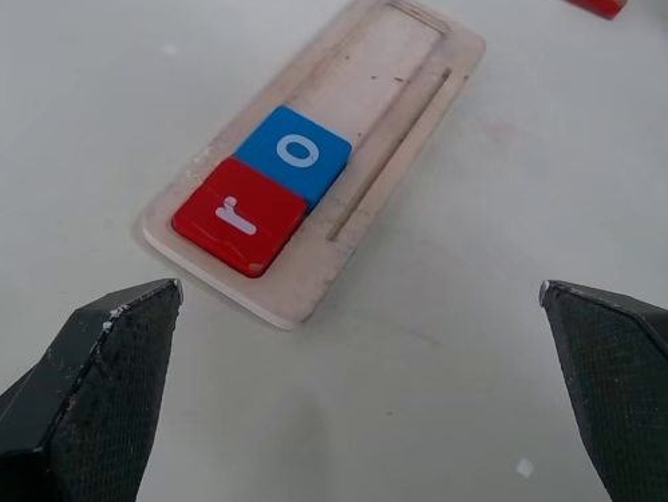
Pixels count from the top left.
**Question:** Using depth, how far is the point at (305, 439) from the point at (425, 113)? Use mm. Use a full sentence.
**Answer:** The distance separating the point at (305, 439) and the point at (425, 113) is roughly 136 millimeters.

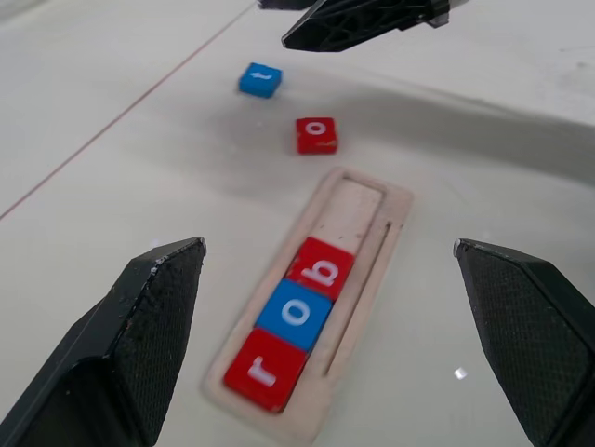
**Question:** Using depth, how far is the point at (373, 344) from the point at (351, 393)? Use mm. Use a full sentence.
**Answer:** The distance separating the point at (373, 344) and the point at (351, 393) is roughly 28 millimeters.

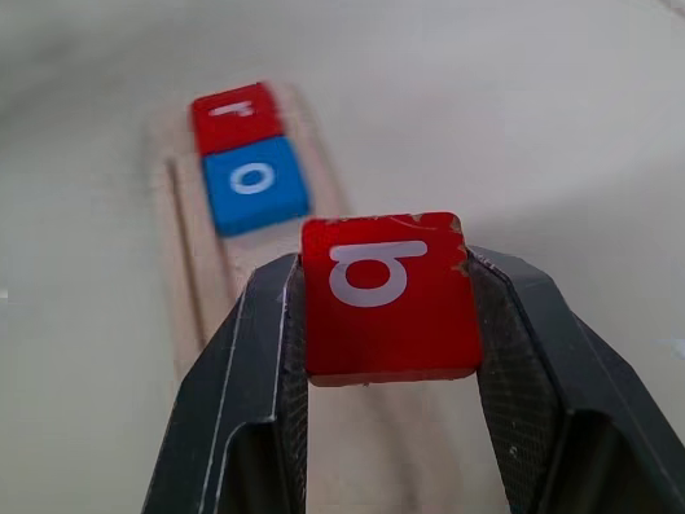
**Question:** Using depth, how far is the point at (272, 479) from the point at (424, 313)? Use mm. Use a full sentence.
**Answer:** The distance separating the point at (272, 479) and the point at (424, 313) is roughly 40 millimeters.

